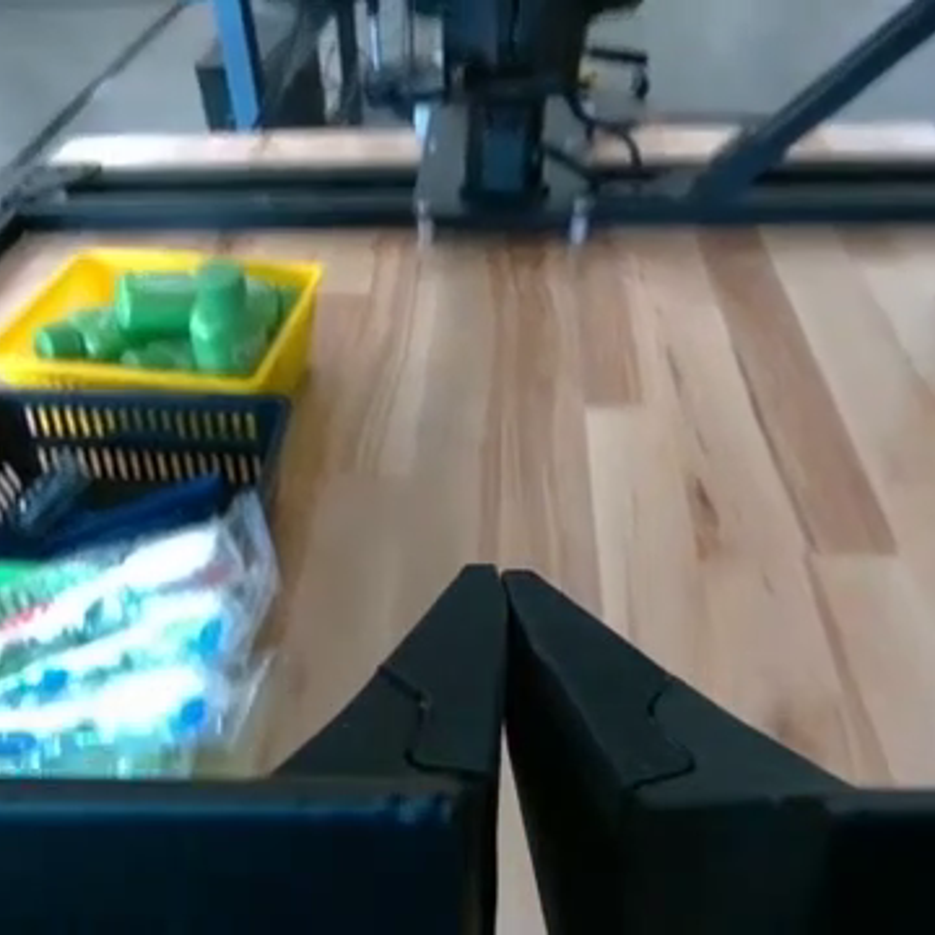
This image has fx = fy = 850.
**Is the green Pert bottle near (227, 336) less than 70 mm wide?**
Yes.

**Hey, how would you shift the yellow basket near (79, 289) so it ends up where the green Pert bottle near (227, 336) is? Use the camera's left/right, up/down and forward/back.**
Right: 107 mm, then down: 43 mm, then back: 91 mm.

